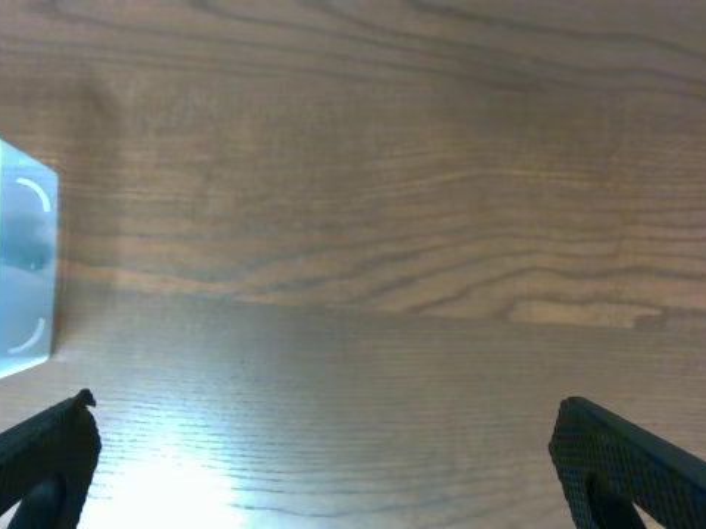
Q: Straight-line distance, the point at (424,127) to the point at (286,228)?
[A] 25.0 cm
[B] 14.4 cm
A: B
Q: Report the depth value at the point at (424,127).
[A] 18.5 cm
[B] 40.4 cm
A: B
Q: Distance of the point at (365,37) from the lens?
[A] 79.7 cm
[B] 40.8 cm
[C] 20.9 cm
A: B
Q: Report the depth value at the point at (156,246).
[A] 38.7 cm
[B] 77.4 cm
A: A
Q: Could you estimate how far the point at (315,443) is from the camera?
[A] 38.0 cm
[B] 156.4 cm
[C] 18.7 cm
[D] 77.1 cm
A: A
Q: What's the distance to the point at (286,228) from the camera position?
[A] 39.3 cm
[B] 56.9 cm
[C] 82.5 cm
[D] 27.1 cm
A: A
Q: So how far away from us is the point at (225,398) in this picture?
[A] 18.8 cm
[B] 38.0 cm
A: B
